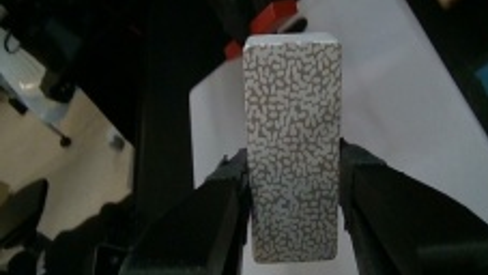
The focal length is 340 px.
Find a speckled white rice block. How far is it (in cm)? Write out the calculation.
Position in the image: (293, 82)
Opposite edges: (248, 147), (338, 147)
Size in the image = 338 − 248 = 90 px
Actual size ≈ 3.4 cm
Distance from the camera = focal length × actual size ÷ size in the image = 340 × 3.4 ÷ 90 = 12.8 cm
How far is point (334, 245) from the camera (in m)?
0.135
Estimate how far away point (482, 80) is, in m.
0.253
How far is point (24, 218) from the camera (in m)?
0.768
